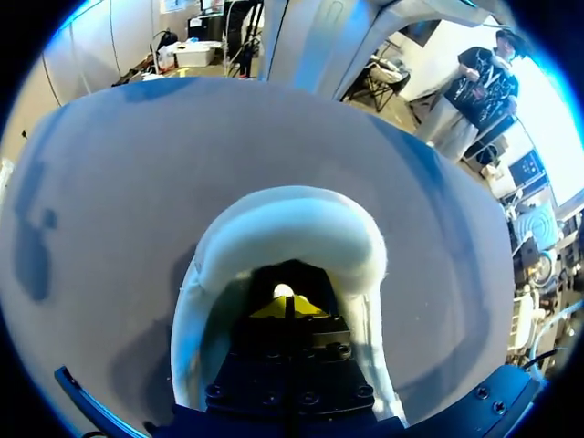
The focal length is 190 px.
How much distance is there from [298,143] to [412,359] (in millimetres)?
275

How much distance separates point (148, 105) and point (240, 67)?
3.260 ft

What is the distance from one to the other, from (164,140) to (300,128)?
0.154 m

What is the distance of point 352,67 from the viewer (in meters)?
0.434

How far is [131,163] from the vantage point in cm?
14.3

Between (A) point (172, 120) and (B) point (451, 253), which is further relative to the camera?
(B) point (451, 253)

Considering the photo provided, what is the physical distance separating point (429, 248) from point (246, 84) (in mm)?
328

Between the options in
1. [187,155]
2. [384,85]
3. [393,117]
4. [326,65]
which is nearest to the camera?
[187,155]

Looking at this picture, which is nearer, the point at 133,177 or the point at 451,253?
the point at 133,177

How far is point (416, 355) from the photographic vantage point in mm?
143

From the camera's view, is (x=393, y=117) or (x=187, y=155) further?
(x=393, y=117)

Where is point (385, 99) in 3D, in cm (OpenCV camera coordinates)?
(104.9, -136.6, 162.3)

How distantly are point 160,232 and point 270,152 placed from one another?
0.127 meters

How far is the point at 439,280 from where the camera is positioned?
0.598 ft

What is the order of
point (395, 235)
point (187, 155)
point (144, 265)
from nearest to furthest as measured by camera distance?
point (144, 265), point (187, 155), point (395, 235)

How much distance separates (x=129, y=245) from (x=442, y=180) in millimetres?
435

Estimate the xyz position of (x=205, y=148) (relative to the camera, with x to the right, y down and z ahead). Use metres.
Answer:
(-0.084, -0.074, 0.168)

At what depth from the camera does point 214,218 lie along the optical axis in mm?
148

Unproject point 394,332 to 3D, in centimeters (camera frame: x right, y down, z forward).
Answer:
(10.3, 10.8, 14.9)

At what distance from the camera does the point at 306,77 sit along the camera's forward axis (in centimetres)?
43.9

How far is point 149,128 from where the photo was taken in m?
0.161

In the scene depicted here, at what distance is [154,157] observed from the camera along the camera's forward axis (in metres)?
0.152

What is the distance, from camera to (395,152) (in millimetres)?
237
